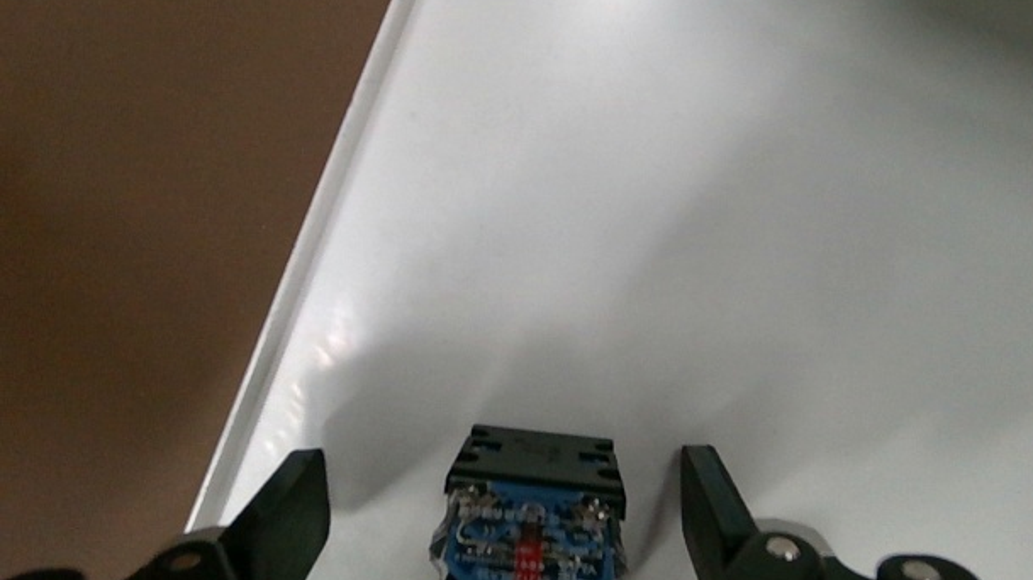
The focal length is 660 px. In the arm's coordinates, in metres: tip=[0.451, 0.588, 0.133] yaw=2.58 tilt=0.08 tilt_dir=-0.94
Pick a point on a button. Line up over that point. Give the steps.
Button: pixel (528, 518)
Where the gripper would land: (503, 463)
Error right in the picture ≈ 0.009 m
Error up in the picture ≈ 0.004 m
Picture right, in the arm's axes = (cos(yaw), sin(yaw)) = (cos(2.58), sin(2.58)) = (-0.846, 0.533)
Picture up, in the arm's axes = (-sin(yaw), cos(yaw)) = (-0.533, -0.846)
Move = error right * picture right + error up * picture up = 0.009 * (-0.846, 0.533) + 0.004 * (-0.533, -0.846) = (-0.010, 0.001) m
Target = tip + move = (0.451, 0.588) + (-0.010, 0.001) = (0.441, 0.589) m
Distance to move = sqrt((-0.010)^2 + 0.001^2) = 0.010 m
Lined up to begin with (within 0.02 m)? 0.010 < 0.02, so yes
